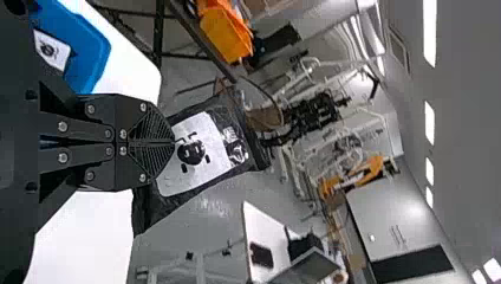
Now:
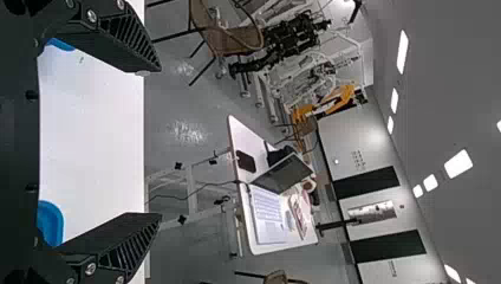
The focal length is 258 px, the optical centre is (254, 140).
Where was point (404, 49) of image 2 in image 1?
[431, 120]
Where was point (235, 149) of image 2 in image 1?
[249, 242]
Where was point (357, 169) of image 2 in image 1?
[398, 248]
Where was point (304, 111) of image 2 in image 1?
[332, 183]
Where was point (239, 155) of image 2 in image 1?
[253, 249]
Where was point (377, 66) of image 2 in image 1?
[405, 137]
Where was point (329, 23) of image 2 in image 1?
[349, 99]
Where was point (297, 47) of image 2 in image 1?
[319, 123]
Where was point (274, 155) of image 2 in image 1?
[296, 245]
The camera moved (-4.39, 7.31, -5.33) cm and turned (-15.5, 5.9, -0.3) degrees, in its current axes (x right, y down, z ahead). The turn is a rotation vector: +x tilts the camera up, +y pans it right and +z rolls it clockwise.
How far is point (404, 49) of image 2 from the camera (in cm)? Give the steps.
Match in image 1: (431, 120)
Lens distortion: small
Without the rotation = (431, 120) rotated by (15.5, -5.9, 0.3) degrees = (403, 51)
Disparity in y = 51 - 49 = 2 px, too small to triangulate
Estimated depth ≈ 480.4 cm
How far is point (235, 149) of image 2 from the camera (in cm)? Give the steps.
Match in image 1: (249, 242)
Lens distortion: small
Without the rotation = (249, 242) rotated by (15.5, -5.9, 0.3) degrees = (223, 168)
Disparity in y = 168 - 149 = 19 px
Pixels from centre = 168 - 140 = 28 px
Depth = (focal length · move down - pixels from centre · move ahead) / disparity = (258 · 7.31 - 28 · (-5.33)) / 19 = (1885.98 - (-149.24)) / 19 = 2035.22 / 19 = 107.1 cm
